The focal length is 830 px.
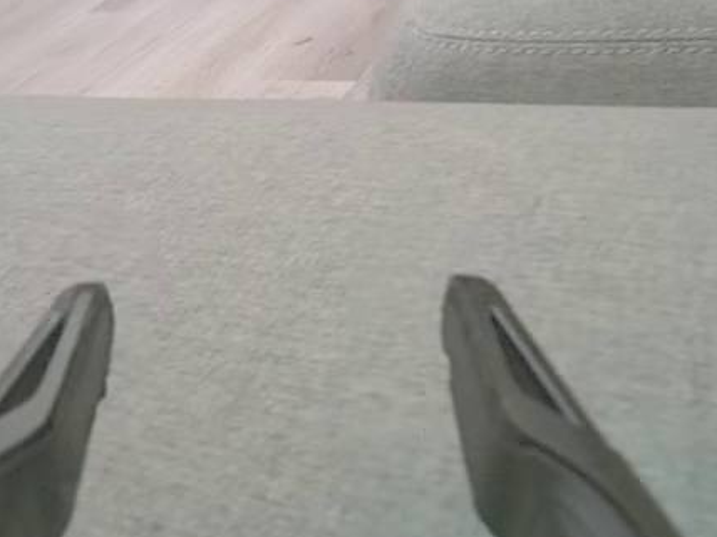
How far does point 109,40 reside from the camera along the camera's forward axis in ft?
4.825

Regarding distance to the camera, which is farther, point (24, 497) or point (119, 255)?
point (119, 255)

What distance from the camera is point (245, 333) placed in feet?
0.510

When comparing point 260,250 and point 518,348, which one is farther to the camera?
point 260,250

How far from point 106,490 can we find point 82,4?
1748 millimetres

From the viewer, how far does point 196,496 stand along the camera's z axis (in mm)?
124

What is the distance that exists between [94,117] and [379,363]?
170 millimetres

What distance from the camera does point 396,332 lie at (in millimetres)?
151

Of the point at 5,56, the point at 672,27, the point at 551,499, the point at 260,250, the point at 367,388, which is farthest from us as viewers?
the point at 5,56

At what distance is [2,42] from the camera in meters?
1.556

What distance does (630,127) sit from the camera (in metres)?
0.214

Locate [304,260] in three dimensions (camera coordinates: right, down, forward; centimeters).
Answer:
(-1.2, -0.2, 17.5)

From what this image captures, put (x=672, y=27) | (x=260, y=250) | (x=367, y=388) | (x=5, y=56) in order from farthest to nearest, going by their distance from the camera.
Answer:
1. (x=5, y=56)
2. (x=672, y=27)
3. (x=260, y=250)
4. (x=367, y=388)

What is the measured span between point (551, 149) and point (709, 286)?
65mm

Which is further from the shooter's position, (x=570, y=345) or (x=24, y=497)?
(x=570, y=345)

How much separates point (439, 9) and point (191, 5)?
4.107 feet

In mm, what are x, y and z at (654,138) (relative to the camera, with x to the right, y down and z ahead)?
(71, -32, 207)

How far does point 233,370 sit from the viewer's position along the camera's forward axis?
0.147 metres

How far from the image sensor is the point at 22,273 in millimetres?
185

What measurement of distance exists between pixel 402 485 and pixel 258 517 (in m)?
0.021

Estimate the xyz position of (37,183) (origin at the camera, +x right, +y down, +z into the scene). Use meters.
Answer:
(-0.093, -0.025, 0.230)

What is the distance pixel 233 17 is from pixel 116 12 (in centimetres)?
30.6

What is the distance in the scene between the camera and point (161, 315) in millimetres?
165
